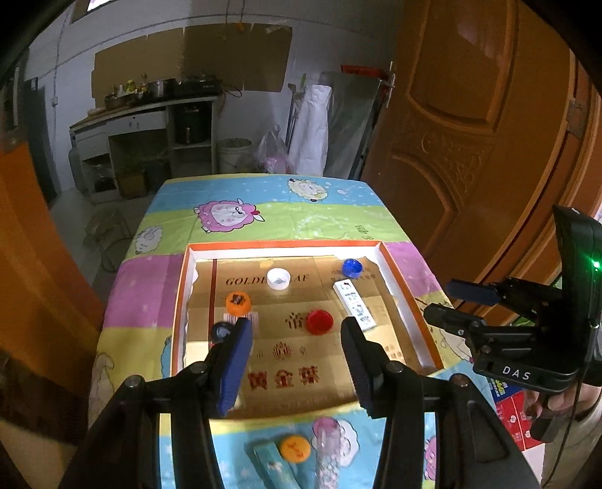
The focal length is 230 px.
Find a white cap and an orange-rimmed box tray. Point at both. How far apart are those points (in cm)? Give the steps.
White cap: at (278, 277), depth ≈ 30.4 cm
Orange-rimmed box tray: at (405, 290), depth ≈ 30.5 cm
Offset in the image plane ≈ 17.9 cm
Depth offset = 30.5 - 30.4 = 0.1 cm
Total distance = √(offset in the image plane² + depth offset²) = √(17.9² + 0.1²) = 17.9 cm
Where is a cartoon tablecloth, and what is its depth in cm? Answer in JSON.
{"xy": [286, 214], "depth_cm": 42.9}
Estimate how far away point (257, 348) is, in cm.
24.0
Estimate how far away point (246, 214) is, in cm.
41.7
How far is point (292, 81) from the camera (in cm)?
153.9
